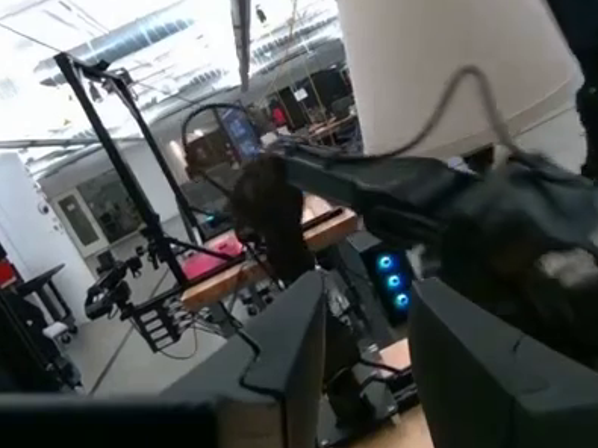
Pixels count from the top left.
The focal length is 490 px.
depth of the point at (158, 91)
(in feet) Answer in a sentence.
I'd say 16.8 feet.

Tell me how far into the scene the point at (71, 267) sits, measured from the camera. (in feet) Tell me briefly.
Around 17.5 feet.

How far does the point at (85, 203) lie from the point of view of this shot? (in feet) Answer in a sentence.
It's roughly 17.6 feet from the lens.

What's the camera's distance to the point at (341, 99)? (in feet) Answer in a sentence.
It's 17.3 feet away.

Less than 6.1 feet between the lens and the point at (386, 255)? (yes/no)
no

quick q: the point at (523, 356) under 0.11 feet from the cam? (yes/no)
no

